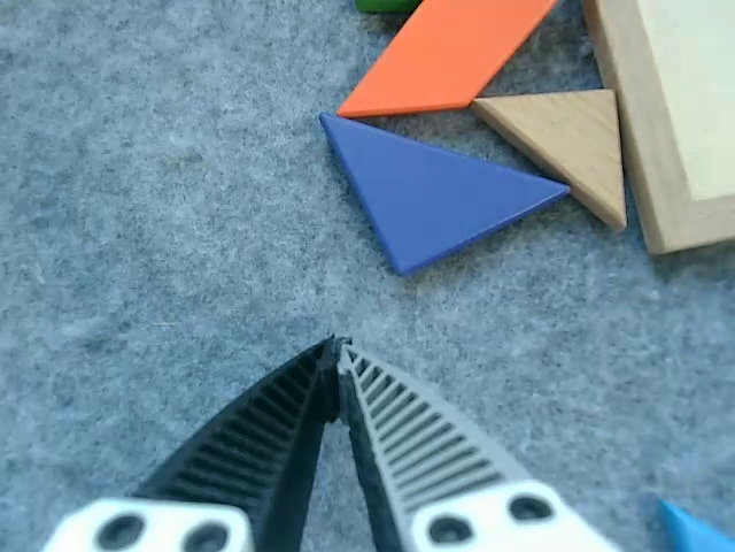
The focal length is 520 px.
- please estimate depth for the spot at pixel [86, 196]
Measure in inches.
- The spot at pixel [86, 196] sits about 5.8in away.
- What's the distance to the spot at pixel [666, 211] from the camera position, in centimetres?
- Close to 12.1cm.
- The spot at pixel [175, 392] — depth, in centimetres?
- 13.9cm or so.
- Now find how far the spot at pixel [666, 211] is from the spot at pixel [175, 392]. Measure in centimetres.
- Approximately 13.0cm.
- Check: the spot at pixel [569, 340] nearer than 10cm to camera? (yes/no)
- no
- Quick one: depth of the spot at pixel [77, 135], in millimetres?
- 148mm or so.
